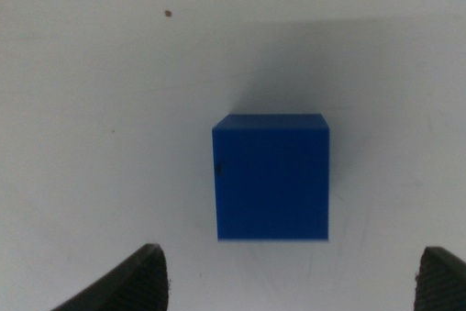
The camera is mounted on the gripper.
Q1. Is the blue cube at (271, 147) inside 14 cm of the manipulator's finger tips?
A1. yes

